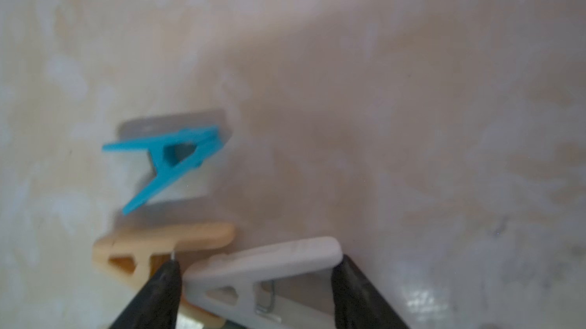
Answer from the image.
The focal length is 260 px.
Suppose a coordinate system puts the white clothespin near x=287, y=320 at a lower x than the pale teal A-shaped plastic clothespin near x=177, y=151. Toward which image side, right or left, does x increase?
left
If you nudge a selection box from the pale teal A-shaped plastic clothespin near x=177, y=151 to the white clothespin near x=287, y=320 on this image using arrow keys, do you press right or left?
right
